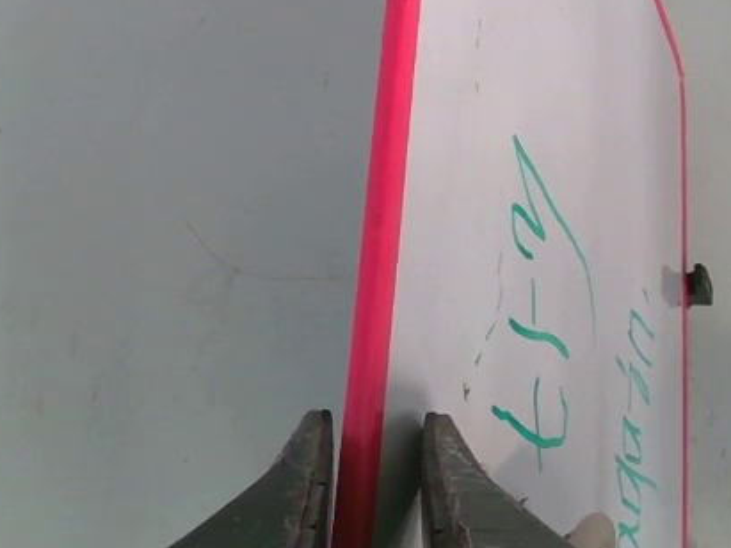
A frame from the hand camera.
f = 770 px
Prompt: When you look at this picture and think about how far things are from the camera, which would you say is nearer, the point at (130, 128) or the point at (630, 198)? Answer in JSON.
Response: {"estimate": "point at (630, 198)"}

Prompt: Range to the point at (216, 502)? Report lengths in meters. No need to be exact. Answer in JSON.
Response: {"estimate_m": 0.34}

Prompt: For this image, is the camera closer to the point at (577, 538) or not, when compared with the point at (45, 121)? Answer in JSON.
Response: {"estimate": true}

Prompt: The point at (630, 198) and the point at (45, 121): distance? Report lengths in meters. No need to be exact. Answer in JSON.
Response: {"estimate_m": 0.27}

